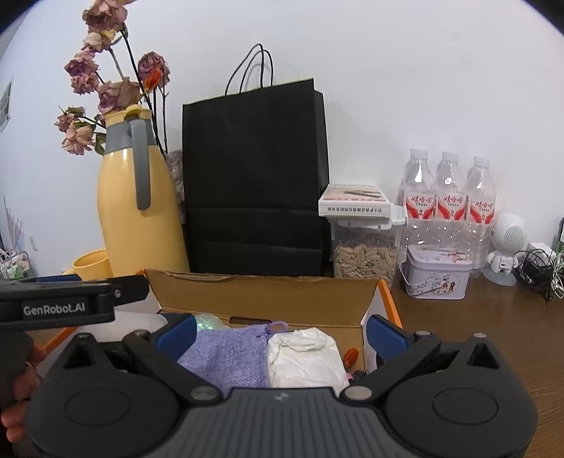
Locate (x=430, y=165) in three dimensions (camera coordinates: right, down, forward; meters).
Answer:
(0.273, -0.165, 0.410)

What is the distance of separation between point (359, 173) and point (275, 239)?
0.20m

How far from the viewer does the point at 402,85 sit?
371 mm

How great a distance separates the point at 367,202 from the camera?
0.33 metres

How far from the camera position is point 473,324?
0.942 ft

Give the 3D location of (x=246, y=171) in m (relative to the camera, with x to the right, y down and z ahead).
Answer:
(-0.059, -0.135, 0.408)

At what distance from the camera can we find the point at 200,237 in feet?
1.56

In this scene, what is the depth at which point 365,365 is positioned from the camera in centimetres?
24.9

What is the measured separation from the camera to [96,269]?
372 mm

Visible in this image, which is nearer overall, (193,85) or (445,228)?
(445,228)

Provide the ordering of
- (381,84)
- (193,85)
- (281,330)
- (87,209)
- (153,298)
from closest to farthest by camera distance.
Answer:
(281,330) < (153,298) < (381,84) < (193,85) < (87,209)

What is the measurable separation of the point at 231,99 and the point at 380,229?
0.32 meters

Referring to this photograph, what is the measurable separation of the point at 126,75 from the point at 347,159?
636mm

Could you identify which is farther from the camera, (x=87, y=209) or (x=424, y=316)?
(x=87, y=209)

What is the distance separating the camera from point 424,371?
0.07 m

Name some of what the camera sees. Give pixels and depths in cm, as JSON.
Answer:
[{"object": "white wad", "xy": [302, 359], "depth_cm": 18.6}, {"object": "desk", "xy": [475, 327], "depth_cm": 27.9}, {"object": "purple knitted bag", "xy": [229, 356], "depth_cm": 17.9}]

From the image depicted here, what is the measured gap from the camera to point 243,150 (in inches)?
15.69

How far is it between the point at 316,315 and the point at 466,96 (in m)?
0.48
